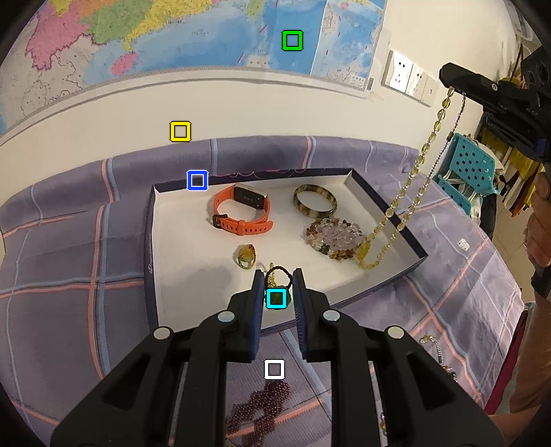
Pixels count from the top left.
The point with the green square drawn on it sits 0.23 m from the camera.
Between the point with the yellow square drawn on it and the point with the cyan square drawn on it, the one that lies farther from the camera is the point with the yellow square drawn on it.
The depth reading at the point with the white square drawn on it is 0.14 m.
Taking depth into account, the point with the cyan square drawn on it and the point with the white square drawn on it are 0.07 m apart.
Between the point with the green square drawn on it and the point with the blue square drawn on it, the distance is 0.25 m.
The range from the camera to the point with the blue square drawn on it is 0.24 m.
